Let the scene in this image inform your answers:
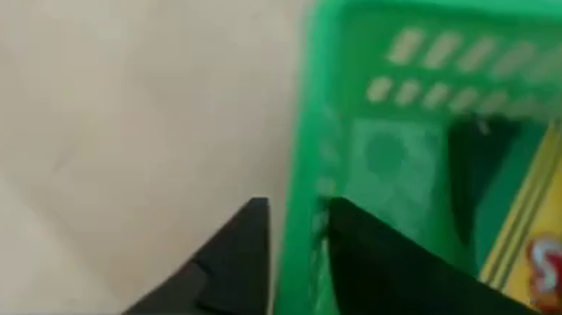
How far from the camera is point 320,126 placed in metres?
0.081

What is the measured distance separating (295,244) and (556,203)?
77 mm

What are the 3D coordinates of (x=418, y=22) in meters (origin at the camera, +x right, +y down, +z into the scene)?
(0.025, -0.025, 0.088)

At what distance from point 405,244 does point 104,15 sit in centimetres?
10.7

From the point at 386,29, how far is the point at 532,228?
6.5 centimetres

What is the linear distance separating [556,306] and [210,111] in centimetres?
9.9

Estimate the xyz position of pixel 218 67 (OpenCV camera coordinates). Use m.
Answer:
(-0.018, -0.026, 0.136)

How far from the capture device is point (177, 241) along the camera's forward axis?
0.132 m

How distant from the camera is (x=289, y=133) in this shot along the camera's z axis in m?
0.135

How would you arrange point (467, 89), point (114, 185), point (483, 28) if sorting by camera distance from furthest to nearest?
point (114, 185) > point (467, 89) > point (483, 28)

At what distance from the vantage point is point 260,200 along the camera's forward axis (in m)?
0.105

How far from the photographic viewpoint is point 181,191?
0.133 m

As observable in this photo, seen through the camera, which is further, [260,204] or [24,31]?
[24,31]

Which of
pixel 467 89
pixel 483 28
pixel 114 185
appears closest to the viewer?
pixel 483 28

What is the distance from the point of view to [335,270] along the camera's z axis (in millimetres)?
100

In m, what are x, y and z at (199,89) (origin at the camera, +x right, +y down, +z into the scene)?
(-0.024, -0.020, 0.135)

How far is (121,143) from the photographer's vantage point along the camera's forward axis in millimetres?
134

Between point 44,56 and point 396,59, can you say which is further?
point 44,56

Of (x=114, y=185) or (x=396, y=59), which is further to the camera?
(x=114, y=185)

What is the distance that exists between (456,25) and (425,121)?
0.046 meters

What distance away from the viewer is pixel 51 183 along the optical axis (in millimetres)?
133

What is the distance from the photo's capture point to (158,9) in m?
0.137
